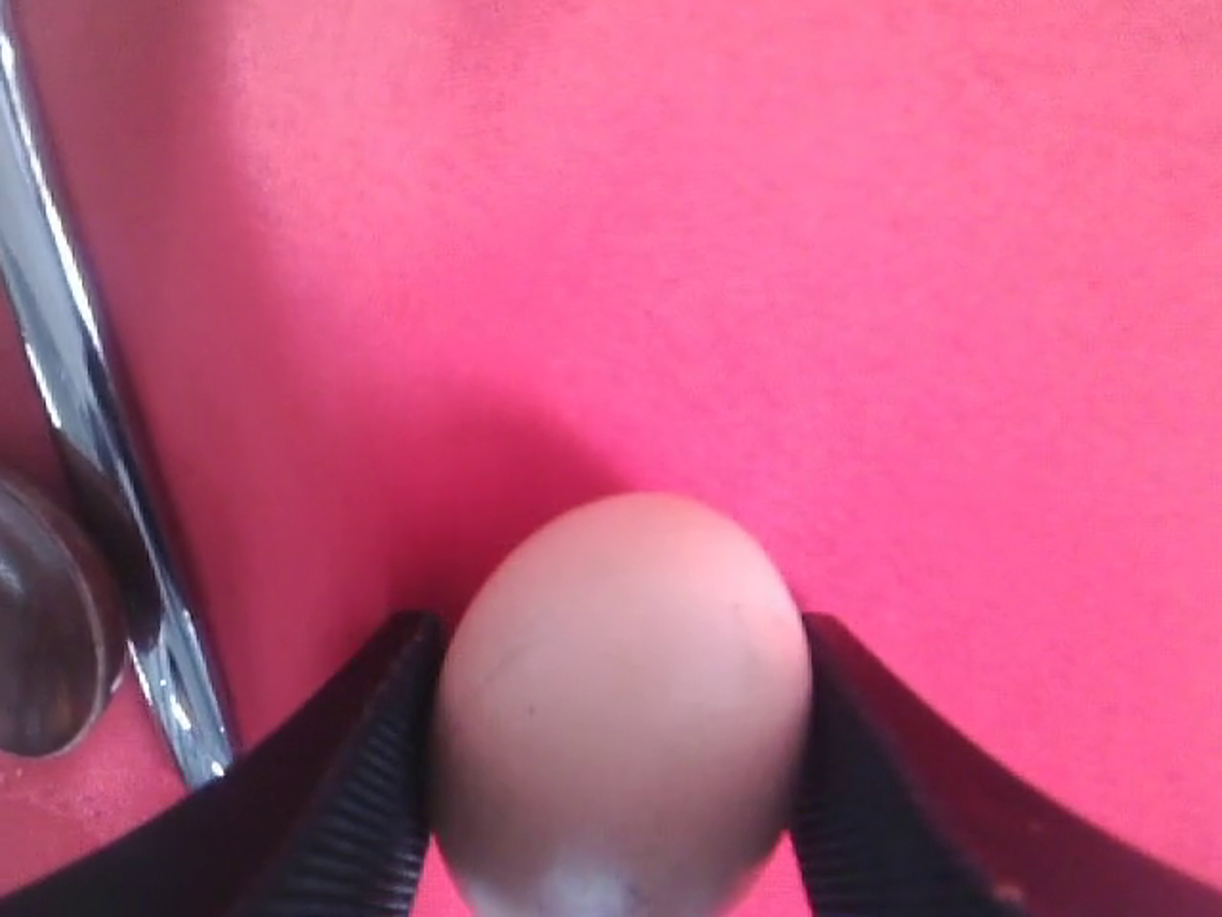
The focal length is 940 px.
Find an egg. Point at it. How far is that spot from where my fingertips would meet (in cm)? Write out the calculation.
Where the fingertips would meet: pixel (619, 686), depth ≈ 12.0 cm
Egg: pixel (621, 717), depth ≈ 9.0 cm
Forward = object depth - fingertip depth = 9.0 - 12.0 = -3.0 cm
Right of the fingertips ≈ 0.0 cm
Down from the fingertips ≈ -0.5 cm
Distance = √(forward² + right² + down²) = √((-3.0)² + 0.0² + (-0.5)²) = 3.0 cm
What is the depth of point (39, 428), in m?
0.120
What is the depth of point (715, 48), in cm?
9.5
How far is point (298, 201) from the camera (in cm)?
10.3
